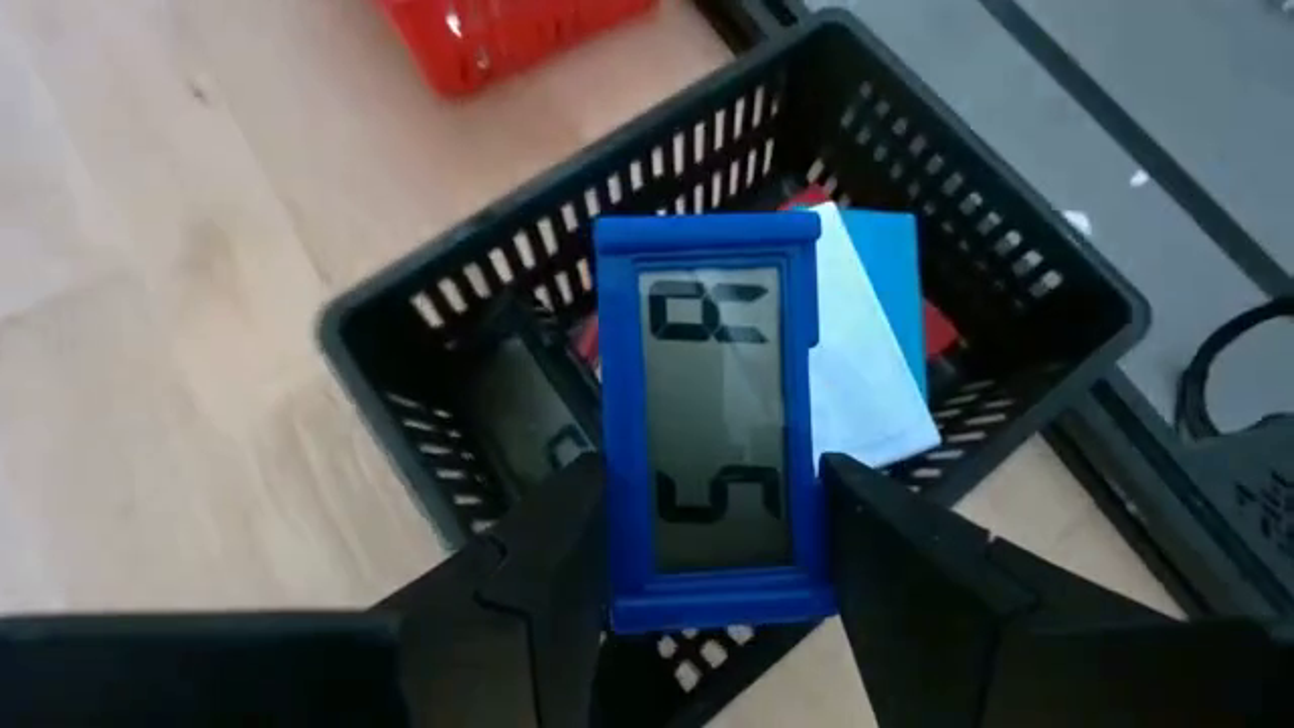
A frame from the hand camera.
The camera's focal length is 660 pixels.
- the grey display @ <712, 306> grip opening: 0.020 metres.
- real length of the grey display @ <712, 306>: 0.045 metres.
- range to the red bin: 0.196 metres.
